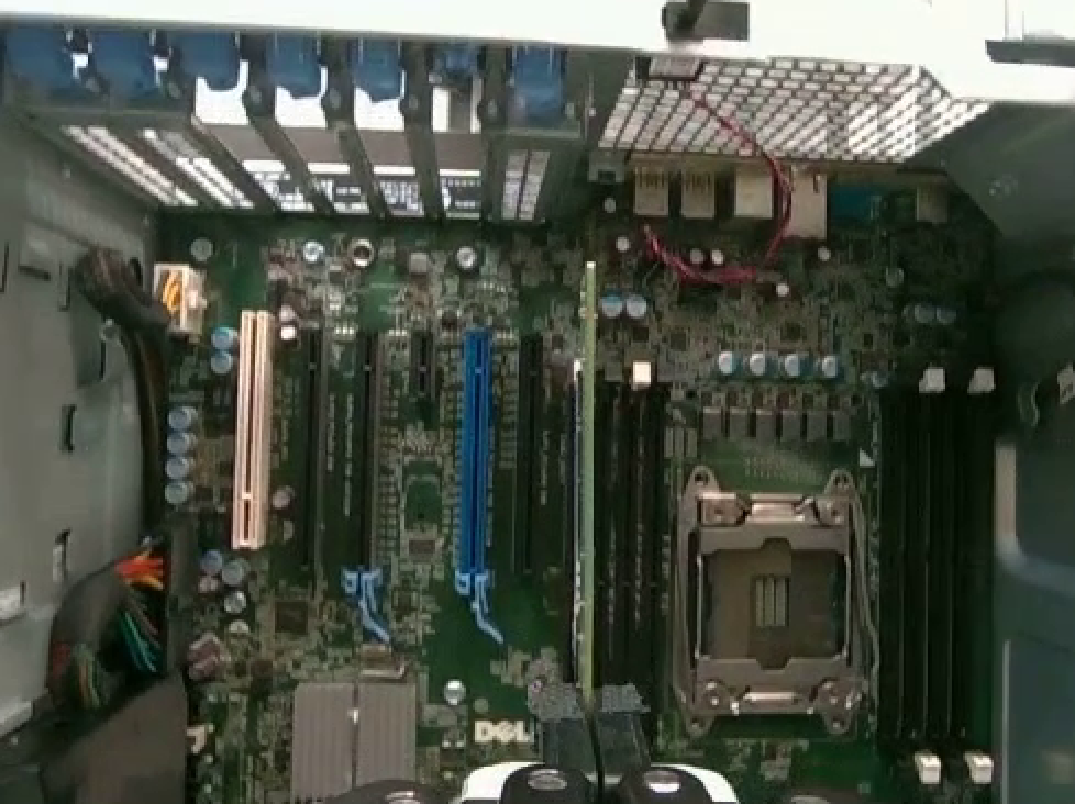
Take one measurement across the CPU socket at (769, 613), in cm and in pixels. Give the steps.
Actual span: about 8.4 cm
Edge pixels: (769, 495), (769, 715)
Span in pixels = 715 - 495 = 220 px
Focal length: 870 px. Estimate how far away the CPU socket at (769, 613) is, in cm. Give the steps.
Depth = focal length * actual span / span in pixels = 870 * 8.4 / 220 = 33.2 cm
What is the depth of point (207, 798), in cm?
31.7
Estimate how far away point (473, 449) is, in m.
0.321
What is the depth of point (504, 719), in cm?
32.7
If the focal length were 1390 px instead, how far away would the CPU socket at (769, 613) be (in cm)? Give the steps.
Depth = focal length * actual span / span in pixels = 1390 * 8.4 / 220 = 53.1 cm
